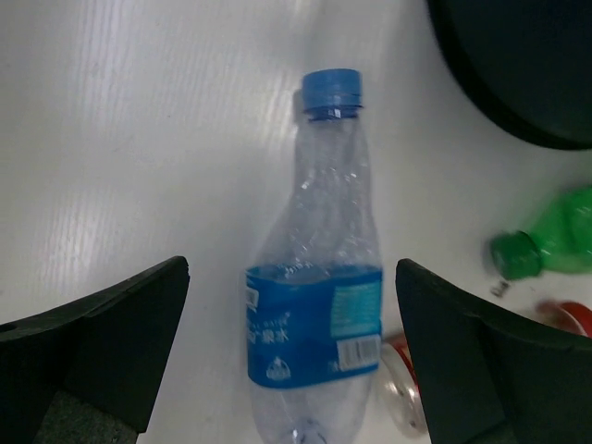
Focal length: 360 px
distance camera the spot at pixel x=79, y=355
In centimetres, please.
7.9 cm
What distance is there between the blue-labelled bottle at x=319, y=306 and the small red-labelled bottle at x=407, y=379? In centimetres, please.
6.8 cm
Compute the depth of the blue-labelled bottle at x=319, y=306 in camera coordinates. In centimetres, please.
20.4 cm
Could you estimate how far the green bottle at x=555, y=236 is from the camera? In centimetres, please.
23.0 cm
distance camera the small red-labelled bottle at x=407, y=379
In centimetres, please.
20.9 cm
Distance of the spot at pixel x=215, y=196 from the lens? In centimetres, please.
22.0 cm
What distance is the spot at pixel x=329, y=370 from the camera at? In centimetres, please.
20.9 cm
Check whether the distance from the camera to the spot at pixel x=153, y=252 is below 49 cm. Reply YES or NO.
YES
